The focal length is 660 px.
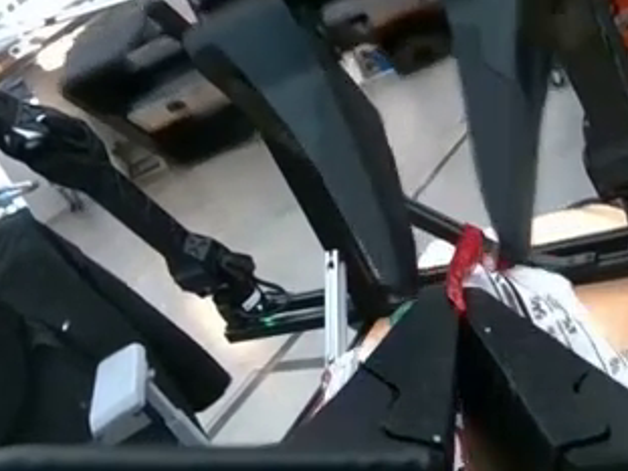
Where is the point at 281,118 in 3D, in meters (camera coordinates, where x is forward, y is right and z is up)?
(0.160, -0.007, 0.029)

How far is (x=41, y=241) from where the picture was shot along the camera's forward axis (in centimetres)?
141.8

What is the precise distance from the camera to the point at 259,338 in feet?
3.232

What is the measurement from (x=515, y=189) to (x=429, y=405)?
0.250 feet

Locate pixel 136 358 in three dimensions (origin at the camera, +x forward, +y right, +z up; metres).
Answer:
(1.301, -0.333, -0.233)

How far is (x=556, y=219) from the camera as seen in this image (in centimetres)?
82.1

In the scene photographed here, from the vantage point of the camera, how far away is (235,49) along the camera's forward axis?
162mm

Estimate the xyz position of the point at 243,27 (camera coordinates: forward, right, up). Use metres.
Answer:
(0.161, -0.017, 0.051)

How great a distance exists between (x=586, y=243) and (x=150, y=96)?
614 mm

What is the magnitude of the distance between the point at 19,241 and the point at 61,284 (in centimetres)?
12.0

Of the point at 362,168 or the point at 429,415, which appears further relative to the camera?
the point at 362,168

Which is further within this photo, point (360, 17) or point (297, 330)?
point (297, 330)

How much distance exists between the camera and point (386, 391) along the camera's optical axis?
0.227 feet

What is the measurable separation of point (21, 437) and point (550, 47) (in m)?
1.458

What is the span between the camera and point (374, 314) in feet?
2.725

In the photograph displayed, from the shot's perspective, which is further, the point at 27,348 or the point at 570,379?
the point at 27,348

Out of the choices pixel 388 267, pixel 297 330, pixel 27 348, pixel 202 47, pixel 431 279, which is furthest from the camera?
pixel 27 348

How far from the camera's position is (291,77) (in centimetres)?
15.8

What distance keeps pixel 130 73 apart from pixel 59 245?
4.400ft

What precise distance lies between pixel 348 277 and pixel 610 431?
757mm

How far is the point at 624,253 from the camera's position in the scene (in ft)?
2.106

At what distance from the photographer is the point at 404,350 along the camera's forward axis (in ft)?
0.259

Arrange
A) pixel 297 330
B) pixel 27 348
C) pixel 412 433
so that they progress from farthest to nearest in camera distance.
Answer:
1. pixel 27 348
2. pixel 297 330
3. pixel 412 433
